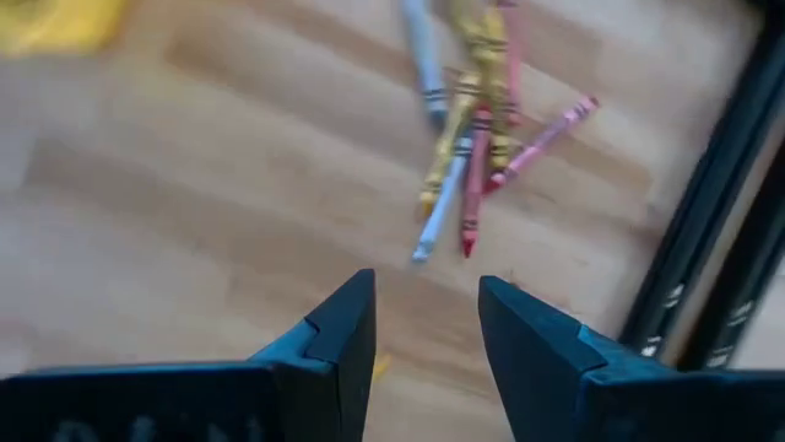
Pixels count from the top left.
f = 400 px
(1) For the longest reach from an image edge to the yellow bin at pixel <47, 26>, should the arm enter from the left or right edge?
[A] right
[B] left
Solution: A
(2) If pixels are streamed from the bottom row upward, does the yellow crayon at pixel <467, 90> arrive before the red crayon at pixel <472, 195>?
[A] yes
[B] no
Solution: B
